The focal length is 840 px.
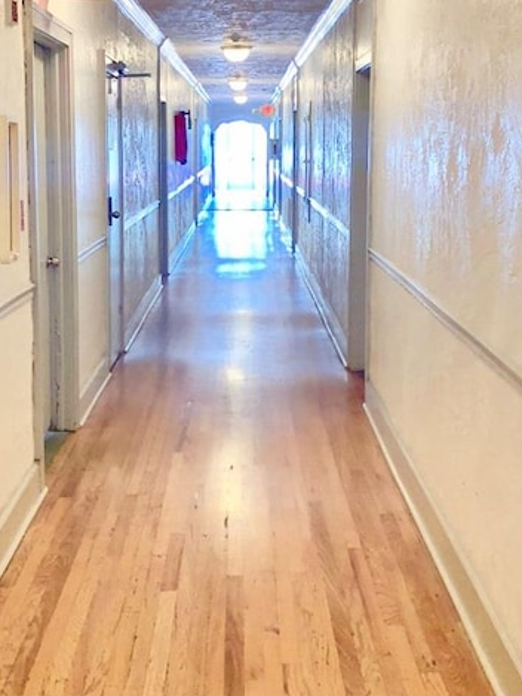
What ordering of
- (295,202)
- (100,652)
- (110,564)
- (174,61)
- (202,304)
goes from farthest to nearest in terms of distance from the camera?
(295,202)
(174,61)
(202,304)
(110,564)
(100,652)

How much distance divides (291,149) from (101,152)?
7.75 m

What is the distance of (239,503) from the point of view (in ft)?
11.9

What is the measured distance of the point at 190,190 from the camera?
13.7m

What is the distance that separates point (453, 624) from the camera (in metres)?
2.75

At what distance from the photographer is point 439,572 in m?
3.06

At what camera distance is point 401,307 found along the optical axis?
12.9ft

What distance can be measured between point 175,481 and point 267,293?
479 cm

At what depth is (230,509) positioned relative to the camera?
3565mm

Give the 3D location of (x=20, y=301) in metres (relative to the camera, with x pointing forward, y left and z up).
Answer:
(3.30, 0.95, 0.18)

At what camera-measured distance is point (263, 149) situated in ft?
78.2

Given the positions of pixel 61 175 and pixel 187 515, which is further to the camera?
pixel 61 175

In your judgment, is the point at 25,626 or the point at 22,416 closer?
the point at 25,626

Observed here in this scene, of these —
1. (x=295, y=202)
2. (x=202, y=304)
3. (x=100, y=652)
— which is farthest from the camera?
(x=295, y=202)

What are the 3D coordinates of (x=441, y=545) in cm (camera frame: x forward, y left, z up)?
(309, -63, -69)

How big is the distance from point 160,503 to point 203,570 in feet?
1.96

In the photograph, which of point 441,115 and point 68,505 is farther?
point 68,505

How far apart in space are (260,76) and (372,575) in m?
11.3

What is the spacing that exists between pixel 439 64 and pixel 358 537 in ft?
5.92

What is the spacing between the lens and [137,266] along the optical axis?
22.9 feet

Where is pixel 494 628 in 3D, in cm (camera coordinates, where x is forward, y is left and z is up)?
(247, -65, -77)

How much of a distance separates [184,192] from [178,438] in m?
8.84

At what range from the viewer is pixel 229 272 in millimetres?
9893
